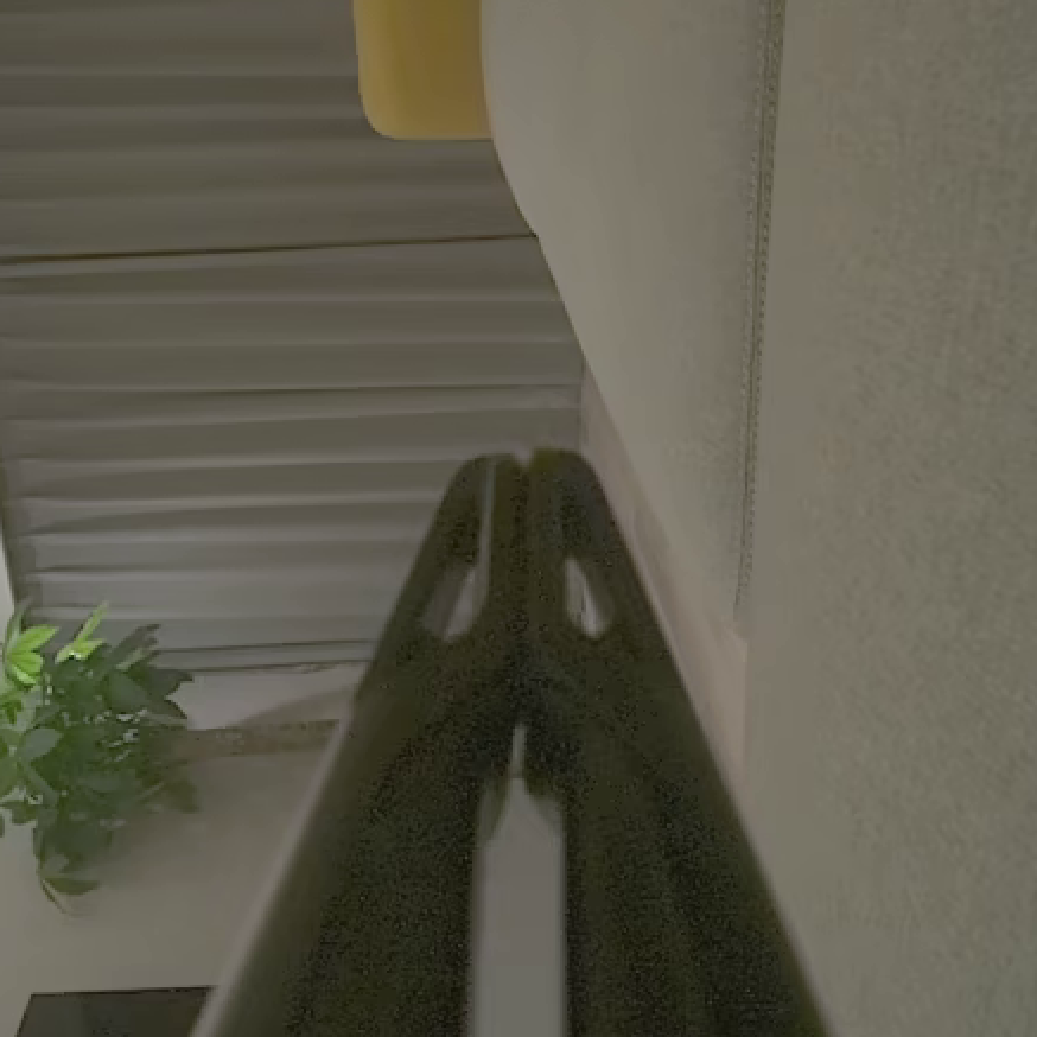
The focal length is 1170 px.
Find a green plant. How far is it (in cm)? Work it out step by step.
Location: (70, 743)
Edges: (69, 625), (85, 890)
Size in the image = sqrt((85 - 69)^2 + (890 - 625)^2) = 265 px
True size: about 79.9 cm
Distance from the camera = focal length * true size / size in the image = 1170 * 79.9 / 265 = 352.8 cm
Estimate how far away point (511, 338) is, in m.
4.030
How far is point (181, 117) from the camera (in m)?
3.720
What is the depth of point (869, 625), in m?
0.294
